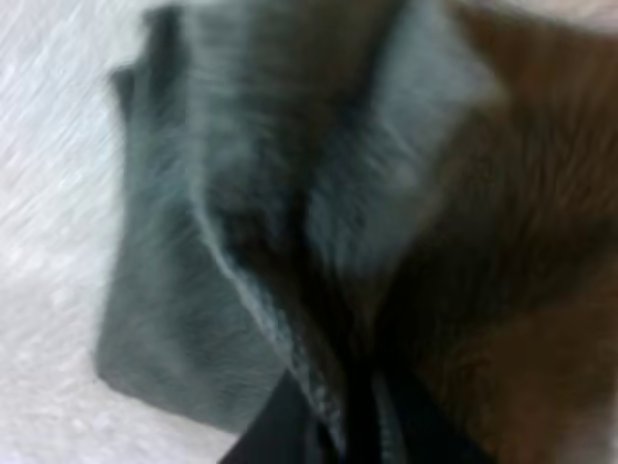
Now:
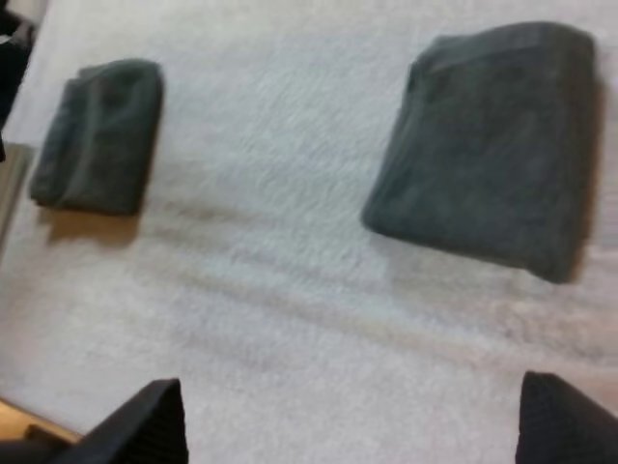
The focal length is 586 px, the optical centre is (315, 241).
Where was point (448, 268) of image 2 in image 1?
out of view
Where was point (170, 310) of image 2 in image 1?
out of view
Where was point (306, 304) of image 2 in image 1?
out of view
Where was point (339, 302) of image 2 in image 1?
out of view
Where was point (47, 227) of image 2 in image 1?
out of view
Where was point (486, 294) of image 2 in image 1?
out of view
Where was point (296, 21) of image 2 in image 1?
out of view
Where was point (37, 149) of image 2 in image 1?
out of view
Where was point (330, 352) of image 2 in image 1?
out of view
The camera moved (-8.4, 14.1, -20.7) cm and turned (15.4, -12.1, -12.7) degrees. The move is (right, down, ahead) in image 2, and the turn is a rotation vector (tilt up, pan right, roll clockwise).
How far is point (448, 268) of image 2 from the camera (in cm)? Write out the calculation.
In image 1: out of view, so can't triangulate
Depth by eye ≈ 40.3 cm
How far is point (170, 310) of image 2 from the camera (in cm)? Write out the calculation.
In image 1: out of view, so can't triangulate
Depth by eye ≈ 52.3 cm
